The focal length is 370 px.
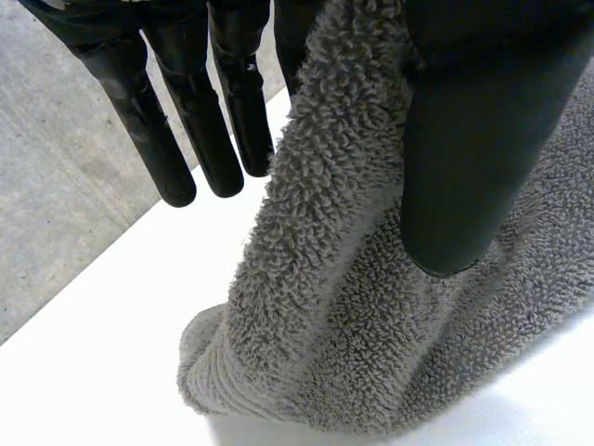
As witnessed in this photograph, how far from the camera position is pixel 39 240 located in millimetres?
540

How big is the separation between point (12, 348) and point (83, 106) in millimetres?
371

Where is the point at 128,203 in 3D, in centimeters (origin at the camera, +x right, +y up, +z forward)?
(-29.4, 4.0, 63.1)

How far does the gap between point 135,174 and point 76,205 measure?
10.9cm

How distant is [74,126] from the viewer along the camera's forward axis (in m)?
0.574

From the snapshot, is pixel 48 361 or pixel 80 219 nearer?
pixel 48 361

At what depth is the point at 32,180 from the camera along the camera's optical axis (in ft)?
1.754

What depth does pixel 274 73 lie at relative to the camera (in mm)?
867

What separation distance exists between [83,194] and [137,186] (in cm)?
8.8

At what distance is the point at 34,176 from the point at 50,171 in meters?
0.022

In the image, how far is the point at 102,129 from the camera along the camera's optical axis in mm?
603

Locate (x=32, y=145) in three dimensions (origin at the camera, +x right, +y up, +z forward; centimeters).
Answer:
(-39.4, 12.0, 53.6)

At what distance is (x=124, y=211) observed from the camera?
2.053 feet

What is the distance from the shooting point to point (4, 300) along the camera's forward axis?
0.510 metres

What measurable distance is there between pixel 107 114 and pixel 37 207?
0.187 metres

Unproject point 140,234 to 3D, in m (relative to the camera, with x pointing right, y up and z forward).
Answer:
(-0.245, -0.013, 0.566)

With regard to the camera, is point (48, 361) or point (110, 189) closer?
point (48, 361)

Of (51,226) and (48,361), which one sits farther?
(51,226)

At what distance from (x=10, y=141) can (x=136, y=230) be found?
211 mm

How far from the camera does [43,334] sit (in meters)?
0.451

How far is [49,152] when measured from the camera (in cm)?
55.1
